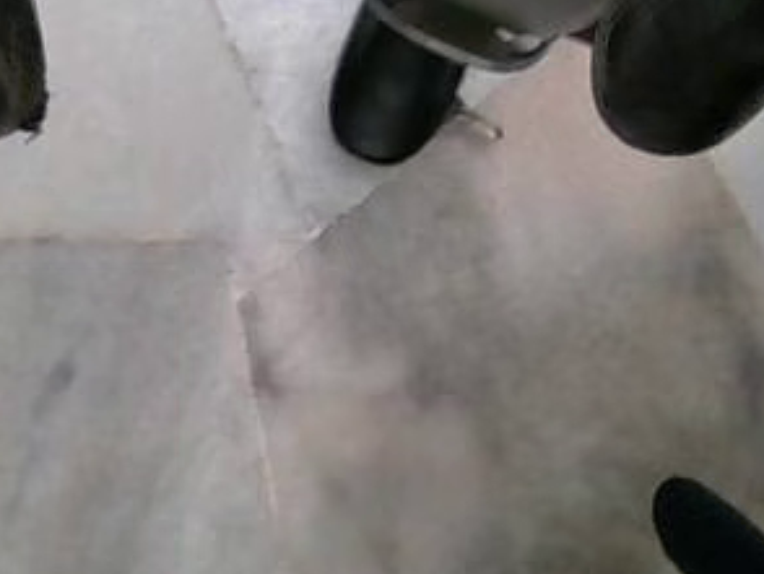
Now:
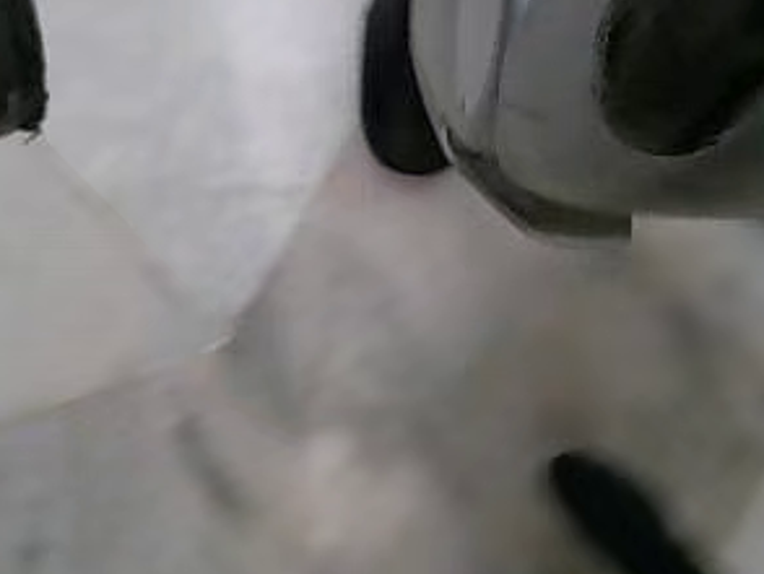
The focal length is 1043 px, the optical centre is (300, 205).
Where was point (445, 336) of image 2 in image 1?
[528, 297]
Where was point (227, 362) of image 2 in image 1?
[313, 253]
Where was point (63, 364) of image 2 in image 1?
[154, 204]
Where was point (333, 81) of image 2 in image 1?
hidden
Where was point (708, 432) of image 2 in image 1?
[742, 469]
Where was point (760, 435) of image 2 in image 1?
out of view
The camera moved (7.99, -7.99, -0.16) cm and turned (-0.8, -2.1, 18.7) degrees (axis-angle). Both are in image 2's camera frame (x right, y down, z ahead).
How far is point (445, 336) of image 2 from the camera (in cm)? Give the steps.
Match in image 1: (528, 297)
Lens distortion: small
Corrected for the turn = (528, 297) rotated by (0.8, 2.1, -18.7) degrees = (583, 199)
Parallax in x = 583 − 445 = 138 px
Pixels from centre = 583 − 300 = 283 px
Depth = (focal length × move right − pixels from centre × move ahead) ÷ parallax = (1043 × 7.99 − 283 × (-0.16)) ÷ 138 = (8333.57 − (-45.28)) ÷ 138 = 8378.85 ÷ 138 = 60.7 cm
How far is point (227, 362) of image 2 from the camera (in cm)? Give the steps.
Match in image 1: (313, 253)
Lens distortion: small
Corrected for the turn = (313, 253) rotated by (0.8, 2.1, -18.7) degrees = (363, 226)
Parallax in x = 363 − 227 = 136 px
Pixels from centre = 363 − 300 = 63 px
Depth = (focal length × move right − pixels from centre × move ahead) ÷ parallax = (1043 × 7.99 − 63 × (-0.16)) ÷ 136 = (8333.57 − (-10.08)) ÷ 136 = 8343.65 ÷ 136 = 61.4 cm
